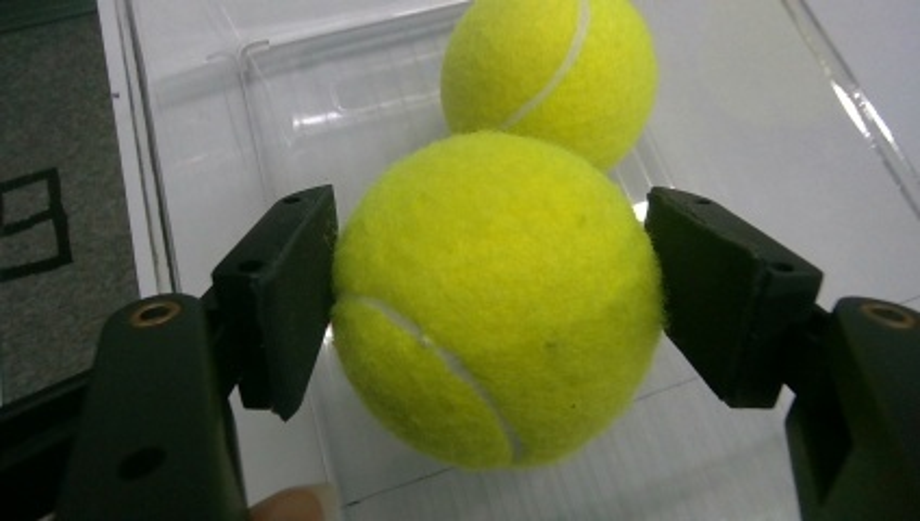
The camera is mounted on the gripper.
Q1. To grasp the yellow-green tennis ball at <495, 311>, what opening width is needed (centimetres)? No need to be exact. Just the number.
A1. 7

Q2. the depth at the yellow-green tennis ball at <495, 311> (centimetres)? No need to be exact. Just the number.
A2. 8

